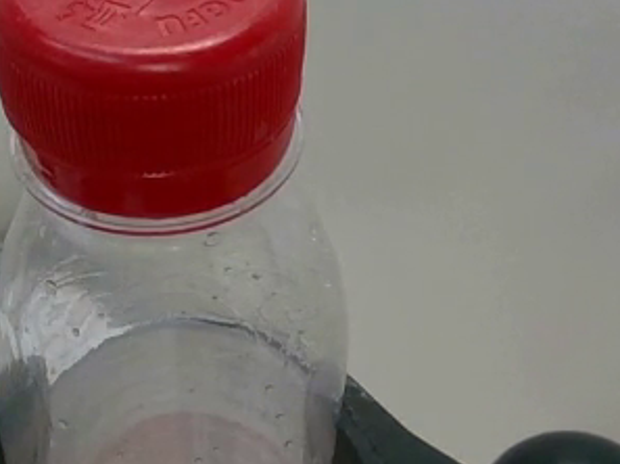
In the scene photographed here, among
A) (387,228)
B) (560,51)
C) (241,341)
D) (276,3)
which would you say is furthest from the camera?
(387,228)

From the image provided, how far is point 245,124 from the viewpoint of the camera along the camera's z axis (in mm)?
80

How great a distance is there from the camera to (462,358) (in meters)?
0.660

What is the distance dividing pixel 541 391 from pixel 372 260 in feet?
0.574

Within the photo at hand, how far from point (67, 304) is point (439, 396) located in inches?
23.97

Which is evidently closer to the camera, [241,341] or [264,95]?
[264,95]

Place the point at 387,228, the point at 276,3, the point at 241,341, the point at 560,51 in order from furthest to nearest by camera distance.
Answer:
the point at 387,228 > the point at 560,51 > the point at 241,341 > the point at 276,3

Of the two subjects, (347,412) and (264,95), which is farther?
(347,412)

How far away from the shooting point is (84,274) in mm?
94

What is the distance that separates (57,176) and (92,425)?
3.7cm

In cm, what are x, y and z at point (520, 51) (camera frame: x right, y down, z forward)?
(14.5, -12.5, 60.0)

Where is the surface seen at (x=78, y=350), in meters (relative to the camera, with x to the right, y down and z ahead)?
(-0.029, 0.015, 0.099)

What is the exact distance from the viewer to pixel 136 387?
0.101 meters

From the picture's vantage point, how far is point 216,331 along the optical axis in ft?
0.325

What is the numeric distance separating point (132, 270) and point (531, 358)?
1.848ft

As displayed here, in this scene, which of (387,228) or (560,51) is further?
(387,228)

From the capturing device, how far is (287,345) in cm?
10.5

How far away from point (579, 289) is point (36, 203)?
1.775ft

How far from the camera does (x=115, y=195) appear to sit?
3.28 inches

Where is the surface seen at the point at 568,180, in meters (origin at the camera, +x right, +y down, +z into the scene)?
(0.175, -0.034, 0.586)

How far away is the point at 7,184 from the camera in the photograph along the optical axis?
0.945 m

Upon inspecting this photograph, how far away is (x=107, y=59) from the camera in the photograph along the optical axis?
0.073 meters

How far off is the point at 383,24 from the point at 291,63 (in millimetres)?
615
